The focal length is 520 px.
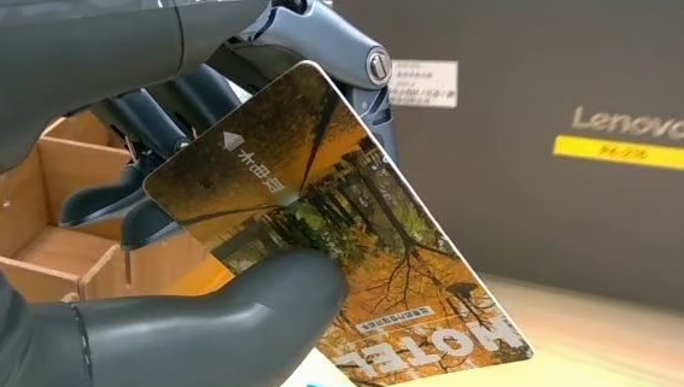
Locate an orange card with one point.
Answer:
(349, 232)

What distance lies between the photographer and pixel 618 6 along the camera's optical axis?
0.751 ft

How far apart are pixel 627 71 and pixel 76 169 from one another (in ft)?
0.87

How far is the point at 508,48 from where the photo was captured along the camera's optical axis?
0.26 m

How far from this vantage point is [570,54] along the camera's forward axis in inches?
9.68

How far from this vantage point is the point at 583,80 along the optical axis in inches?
9.82

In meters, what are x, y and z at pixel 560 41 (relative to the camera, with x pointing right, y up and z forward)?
(0.104, 0.073, 0.245)

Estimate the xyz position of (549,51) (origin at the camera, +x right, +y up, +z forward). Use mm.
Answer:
(101, 69, 249)

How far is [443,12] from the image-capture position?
0.847 ft

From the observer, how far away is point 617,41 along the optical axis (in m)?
0.24

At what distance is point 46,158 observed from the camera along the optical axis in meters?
0.25

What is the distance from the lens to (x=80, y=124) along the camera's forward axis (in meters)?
0.27

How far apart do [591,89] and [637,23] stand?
0.04 meters
